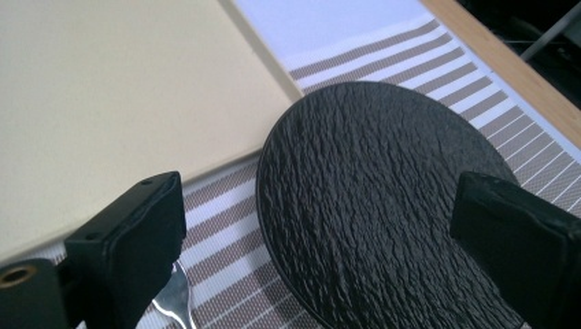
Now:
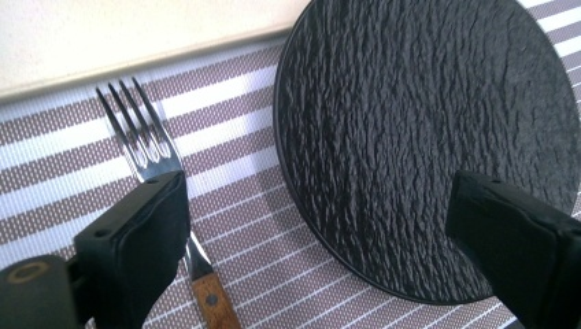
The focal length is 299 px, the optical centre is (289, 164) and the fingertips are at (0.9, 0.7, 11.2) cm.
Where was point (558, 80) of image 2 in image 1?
[482, 145]
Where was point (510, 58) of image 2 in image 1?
[440, 136]
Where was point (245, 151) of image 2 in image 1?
[241, 253]
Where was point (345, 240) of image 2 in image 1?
[343, 317]
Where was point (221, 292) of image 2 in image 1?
out of view
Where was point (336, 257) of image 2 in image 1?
out of view
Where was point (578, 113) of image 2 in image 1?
[510, 167]
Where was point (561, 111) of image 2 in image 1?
[494, 167]
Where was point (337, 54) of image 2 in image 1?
[302, 160]
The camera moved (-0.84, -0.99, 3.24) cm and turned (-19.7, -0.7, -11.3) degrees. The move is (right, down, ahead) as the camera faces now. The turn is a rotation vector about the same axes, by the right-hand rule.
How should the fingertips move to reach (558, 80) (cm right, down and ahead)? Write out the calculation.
In image 1: (482, 145)
Lens distortion: small
With the camera's turn undone = (482, 145) rotated by (19.7, 0.7, 11.3) degrees = (510, 79)
Shift in x = 510 - 558 = -48 px
Pixels from centre = 510 - 289 = 221 px
Depth = (focal length * move right - pixels from centre * move ahead) / shift = (299 * (-0.84) - 221 * 3.24) / (-48) = (-251.16 - 716.04) / (-48) = -967.2 / (-48) = 20.2 cm
Right of the camera = (x - centre x) * depth / focal length = (558 - 289) * 20.2 / 299 = 18.2 cm
Down from the camera = (y - centre y) * depth / focal length = (80 - 164) * 20.2 / 299 = -5.7 cm
From the fingertips = (right, down, depth) - fingertips = (18.2, -5.7, 20.2) - (0.9, 0.7, 11.2) = (17.3, -6.4, 9.0) cm
Would closing now pinch that exact spot? no
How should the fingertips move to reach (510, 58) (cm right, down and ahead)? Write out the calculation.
In image 1: (440, 136)
Lens distortion: small
With the camera's turn undone = (440, 136) rotated by (19.7, 0.7, 11.3) degrees = (470, 59)
Shift in x = 470 - 510 = -40 px
Pixels from centre = 470 - 289 = 181 px
Depth = (focal length * move right - pixels from centre * move ahead) / shift = (299 * (-0.84) - 181 * 3.24) / (-40) = (-251.16 - 586.44) / (-40) = -837.6 / (-40) = 20.9 cm
Right of the camera ~ 15.6 cm
Down from the camera ~ -7.5 cm
From the fingertips = (right, down, depth) - fingertips = (15.6, -7.5, 20.9) - (0.9, 0.7, 11.2) = (14.7, -8.2, 9.7) cm
Would closing now pinch that exact spot? no
